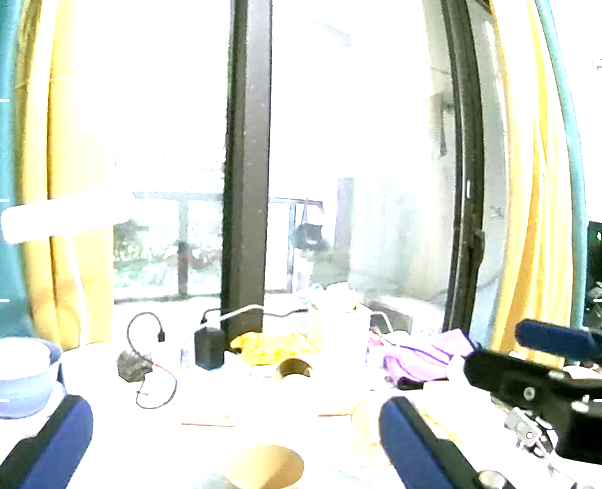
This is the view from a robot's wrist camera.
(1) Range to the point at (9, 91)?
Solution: About 36.1 cm.
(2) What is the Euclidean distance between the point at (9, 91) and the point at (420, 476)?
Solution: About 56.8 cm.
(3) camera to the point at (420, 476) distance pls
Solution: About 8.2 cm.
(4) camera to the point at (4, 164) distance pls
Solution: About 38.3 cm.
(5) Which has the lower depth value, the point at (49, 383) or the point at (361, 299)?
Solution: The point at (49, 383).
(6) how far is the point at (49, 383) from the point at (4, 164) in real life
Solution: About 31.0 cm.
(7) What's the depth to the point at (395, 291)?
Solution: About 112.5 cm.
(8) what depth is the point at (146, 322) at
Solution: About 69.0 cm.
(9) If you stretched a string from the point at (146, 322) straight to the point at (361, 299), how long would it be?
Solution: About 58.3 cm.
